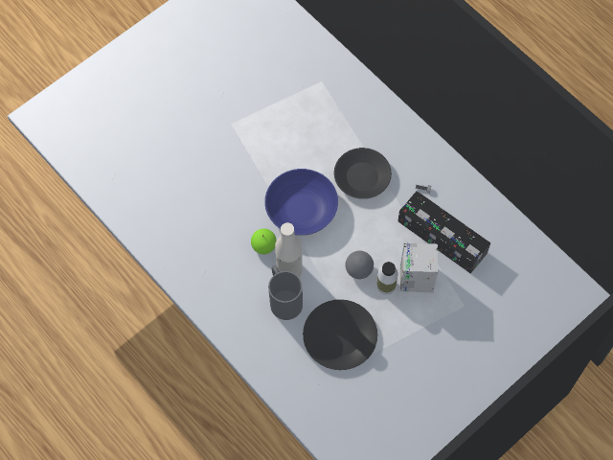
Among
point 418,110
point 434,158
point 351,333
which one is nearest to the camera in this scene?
point 351,333

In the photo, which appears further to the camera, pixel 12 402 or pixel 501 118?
pixel 12 402

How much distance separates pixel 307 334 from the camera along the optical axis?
2.772 m

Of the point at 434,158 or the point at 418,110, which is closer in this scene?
the point at 434,158

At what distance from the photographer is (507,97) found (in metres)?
2.891

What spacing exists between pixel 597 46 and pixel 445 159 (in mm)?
1225

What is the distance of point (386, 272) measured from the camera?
272.9 cm

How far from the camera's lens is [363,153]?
296.3 centimetres

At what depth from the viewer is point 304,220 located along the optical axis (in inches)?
114.24

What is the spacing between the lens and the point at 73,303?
141.42 inches

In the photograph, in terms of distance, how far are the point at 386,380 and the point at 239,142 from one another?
707 millimetres

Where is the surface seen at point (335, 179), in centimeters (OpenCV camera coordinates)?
(7.1, -12.2, 292.6)

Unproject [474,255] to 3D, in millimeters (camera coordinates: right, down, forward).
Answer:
(389, 59, 2796)

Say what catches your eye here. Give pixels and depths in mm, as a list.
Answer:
- bowl (302, 200): 2924 mm
- ball (359, 264): 2788 mm

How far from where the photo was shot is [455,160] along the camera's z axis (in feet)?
9.744

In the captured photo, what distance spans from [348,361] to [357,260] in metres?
0.235

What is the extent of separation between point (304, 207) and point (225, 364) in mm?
775

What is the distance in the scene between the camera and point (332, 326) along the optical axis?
9.153ft
